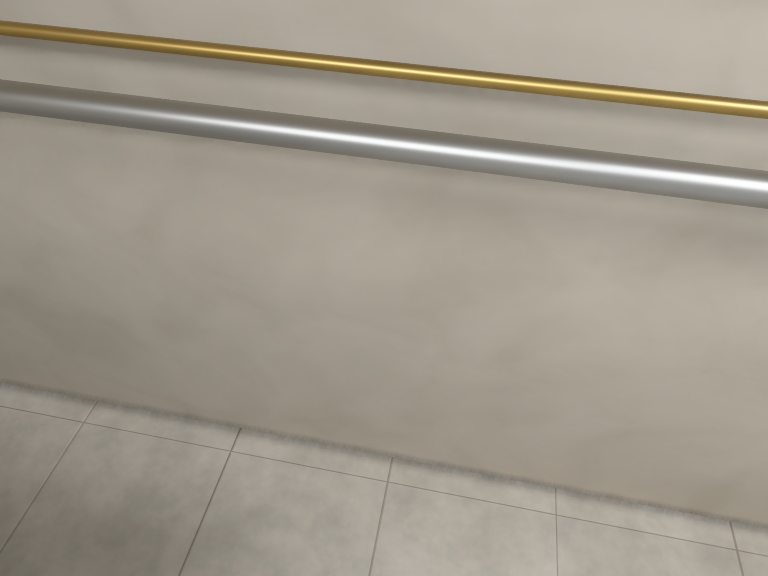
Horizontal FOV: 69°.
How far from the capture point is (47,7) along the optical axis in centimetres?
105.8

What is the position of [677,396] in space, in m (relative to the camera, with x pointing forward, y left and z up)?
(1.516, -0.803, -0.297)

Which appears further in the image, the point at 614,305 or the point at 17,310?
the point at 17,310

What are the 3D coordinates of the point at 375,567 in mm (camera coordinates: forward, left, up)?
(1807, 28, -912)

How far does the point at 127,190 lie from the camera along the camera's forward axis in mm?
1361

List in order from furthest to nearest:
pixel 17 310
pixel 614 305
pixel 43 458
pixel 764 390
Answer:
pixel 43 458 > pixel 17 310 > pixel 764 390 > pixel 614 305

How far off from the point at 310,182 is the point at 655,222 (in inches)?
28.96

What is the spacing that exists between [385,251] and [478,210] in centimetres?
25.7

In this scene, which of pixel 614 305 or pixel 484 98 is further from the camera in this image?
pixel 614 305

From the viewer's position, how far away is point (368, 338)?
1595 mm

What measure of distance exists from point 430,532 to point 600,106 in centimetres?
148.3

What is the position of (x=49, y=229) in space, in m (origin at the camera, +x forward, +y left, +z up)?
(1.522, 0.919, 0.161)

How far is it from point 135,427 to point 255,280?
1.04m

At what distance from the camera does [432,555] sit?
6.026 feet

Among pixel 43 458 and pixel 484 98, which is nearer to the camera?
pixel 484 98

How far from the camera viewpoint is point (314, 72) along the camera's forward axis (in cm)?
104.9

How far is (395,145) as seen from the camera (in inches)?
36.42

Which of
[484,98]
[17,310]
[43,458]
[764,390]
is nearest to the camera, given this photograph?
[484,98]

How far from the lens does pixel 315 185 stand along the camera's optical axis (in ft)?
4.06

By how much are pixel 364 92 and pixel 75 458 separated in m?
1.79

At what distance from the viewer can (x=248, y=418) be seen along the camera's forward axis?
2078mm

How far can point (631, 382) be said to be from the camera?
151.1 cm

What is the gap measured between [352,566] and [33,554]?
1.04 m
